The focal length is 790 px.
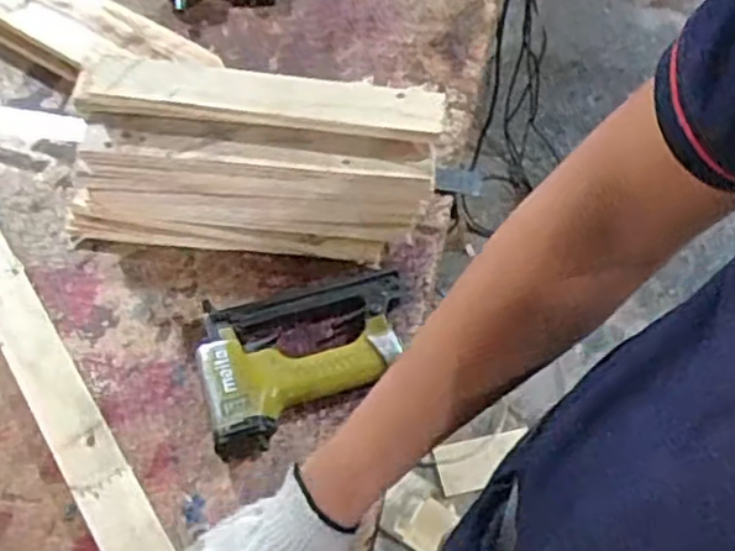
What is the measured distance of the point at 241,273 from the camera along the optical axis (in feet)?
2.37

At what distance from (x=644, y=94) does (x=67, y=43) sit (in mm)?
649

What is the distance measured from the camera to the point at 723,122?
32.4 centimetres

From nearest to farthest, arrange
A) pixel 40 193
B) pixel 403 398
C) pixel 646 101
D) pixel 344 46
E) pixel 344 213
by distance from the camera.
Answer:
pixel 646 101, pixel 403 398, pixel 344 213, pixel 40 193, pixel 344 46

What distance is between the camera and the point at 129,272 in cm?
71.8

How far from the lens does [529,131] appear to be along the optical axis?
1.67 m

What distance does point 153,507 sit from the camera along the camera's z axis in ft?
1.95

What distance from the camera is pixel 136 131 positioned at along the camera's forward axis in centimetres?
64.9

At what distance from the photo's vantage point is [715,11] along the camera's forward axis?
324 millimetres

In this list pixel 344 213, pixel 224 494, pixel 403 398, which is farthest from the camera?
pixel 344 213

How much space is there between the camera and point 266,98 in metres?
0.64

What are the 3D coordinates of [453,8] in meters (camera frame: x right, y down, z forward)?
(0.100, -0.310, 0.905)

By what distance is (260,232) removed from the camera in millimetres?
709

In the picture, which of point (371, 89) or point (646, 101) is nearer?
point (646, 101)

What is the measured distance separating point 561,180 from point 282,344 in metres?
0.33

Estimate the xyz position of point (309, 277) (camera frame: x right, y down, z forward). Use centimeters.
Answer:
(-5.2, 0.2, 70.9)

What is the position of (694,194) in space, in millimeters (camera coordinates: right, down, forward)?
(170, -42, 407)

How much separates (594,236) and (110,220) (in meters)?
0.47

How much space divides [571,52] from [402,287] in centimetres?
131.3

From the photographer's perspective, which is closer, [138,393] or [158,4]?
[138,393]

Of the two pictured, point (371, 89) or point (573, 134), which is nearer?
point (371, 89)

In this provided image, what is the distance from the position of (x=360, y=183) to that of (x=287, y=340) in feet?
0.49

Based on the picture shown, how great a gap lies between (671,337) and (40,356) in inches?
19.62
